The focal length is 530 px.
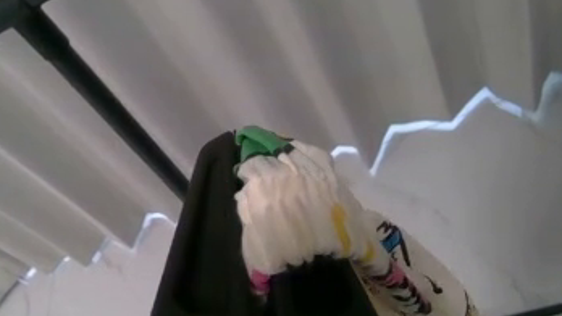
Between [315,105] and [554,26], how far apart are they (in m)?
0.550

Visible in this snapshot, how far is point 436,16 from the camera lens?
119.5cm

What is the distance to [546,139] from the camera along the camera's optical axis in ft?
4.476

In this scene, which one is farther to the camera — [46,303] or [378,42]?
[46,303]

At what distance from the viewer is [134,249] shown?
1.602 meters

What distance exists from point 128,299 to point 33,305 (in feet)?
1.237

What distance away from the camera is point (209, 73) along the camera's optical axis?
1.247 metres

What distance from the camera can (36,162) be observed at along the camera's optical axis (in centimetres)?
129.9

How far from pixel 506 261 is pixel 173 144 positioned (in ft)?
2.727

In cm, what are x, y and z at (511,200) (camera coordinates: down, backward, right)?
(10.1, -130.8, 52.3)

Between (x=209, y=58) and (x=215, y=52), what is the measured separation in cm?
2.3

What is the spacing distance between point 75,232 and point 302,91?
828 mm

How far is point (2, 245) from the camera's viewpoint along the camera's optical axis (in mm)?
1534

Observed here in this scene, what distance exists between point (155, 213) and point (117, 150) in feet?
1.068

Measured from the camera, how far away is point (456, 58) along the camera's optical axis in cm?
131.1

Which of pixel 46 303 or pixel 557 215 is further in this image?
pixel 46 303

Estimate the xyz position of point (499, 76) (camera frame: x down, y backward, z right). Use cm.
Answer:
(-19.7, -136.8, 52.0)

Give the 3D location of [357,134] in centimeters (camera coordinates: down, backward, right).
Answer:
(-6.1, -144.9, 19.6)

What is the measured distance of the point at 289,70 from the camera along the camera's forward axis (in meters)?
1.284

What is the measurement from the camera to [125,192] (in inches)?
59.49

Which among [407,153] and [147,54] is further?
[407,153]
